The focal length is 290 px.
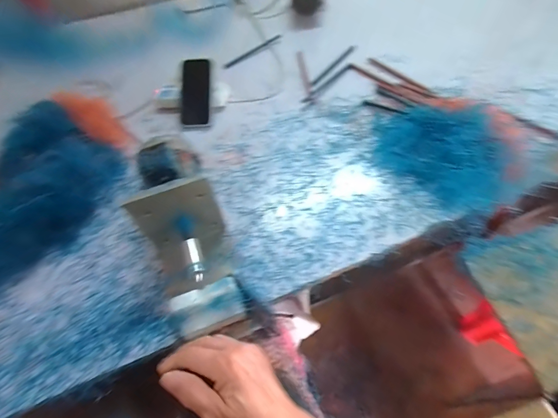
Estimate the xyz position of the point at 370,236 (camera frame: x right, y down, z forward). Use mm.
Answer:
(148, 45, 472)

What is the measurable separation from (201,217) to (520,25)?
3.137ft

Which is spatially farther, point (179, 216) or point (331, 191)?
point (331, 191)

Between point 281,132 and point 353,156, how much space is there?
161 millimetres

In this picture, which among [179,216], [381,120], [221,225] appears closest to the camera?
[179,216]

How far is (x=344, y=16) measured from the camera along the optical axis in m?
0.962

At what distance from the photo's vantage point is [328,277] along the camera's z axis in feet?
1.449

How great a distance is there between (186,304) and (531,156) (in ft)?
2.024

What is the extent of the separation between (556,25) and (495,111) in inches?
17.57

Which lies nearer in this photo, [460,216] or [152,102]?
[460,216]

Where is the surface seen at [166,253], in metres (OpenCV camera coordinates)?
(-0.178, 0.071, 0.465)

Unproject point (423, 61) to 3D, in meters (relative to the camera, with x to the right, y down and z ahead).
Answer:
(0.355, -0.364, 0.722)

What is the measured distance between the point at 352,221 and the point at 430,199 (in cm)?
14.3

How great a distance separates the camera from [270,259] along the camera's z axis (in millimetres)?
465

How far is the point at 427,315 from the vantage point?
1.091 m

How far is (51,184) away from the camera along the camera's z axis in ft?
1.593

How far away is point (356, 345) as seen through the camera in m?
1.081

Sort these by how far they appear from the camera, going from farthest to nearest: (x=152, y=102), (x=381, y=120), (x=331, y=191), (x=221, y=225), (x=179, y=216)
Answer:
(x=152, y=102) → (x=381, y=120) → (x=331, y=191) → (x=221, y=225) → (x=179, y=216)

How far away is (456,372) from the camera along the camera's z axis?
40.29 inches

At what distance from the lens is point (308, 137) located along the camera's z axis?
2.010 ft

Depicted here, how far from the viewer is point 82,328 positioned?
1.362ft

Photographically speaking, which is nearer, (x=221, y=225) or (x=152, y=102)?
(x=221, y=225)

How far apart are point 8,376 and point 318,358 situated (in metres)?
0.933
